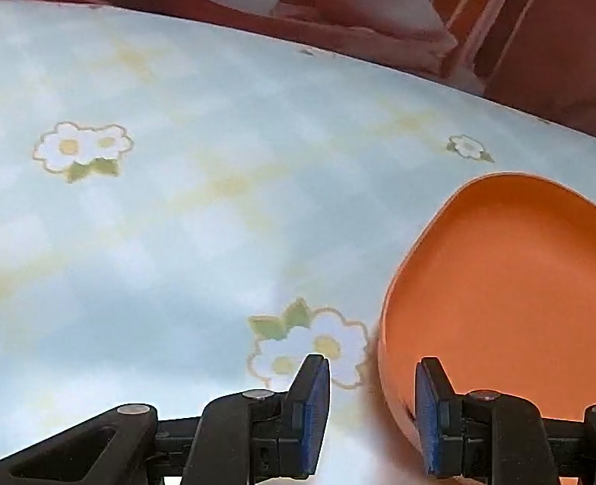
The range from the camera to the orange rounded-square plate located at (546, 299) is 218 mm.
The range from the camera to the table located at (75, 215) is 224 mm.
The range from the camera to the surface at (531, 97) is 406 mm.
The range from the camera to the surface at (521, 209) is 232 mm.
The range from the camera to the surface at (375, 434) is 190 mm.
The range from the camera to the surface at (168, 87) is 282 mm.
